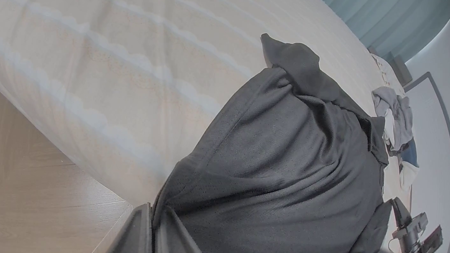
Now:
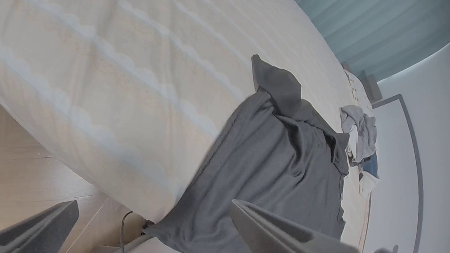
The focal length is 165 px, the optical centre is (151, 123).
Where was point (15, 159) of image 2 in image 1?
[39, 166]
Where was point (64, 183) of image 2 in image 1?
[86, 190]
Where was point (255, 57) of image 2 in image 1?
[264, 36]
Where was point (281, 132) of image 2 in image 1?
[305, 114]
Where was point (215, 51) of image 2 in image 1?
[216, 33]
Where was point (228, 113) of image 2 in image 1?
[235, 92]
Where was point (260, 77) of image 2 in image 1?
[272, 54]
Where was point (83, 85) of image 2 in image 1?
[77, 74]
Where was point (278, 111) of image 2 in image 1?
[298, 89]
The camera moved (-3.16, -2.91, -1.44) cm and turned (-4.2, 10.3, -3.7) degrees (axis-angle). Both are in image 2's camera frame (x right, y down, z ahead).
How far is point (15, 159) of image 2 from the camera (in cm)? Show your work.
Same point in image 1: (39, 166)
Lens distortion: too large to triangulate
Depth by eye ≈ 44.5 cm
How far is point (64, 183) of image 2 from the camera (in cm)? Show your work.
Same point in image 1: (86, 190)
Lens distortion: too large to triangulate
Depth by eye ≈ 47.9 cm
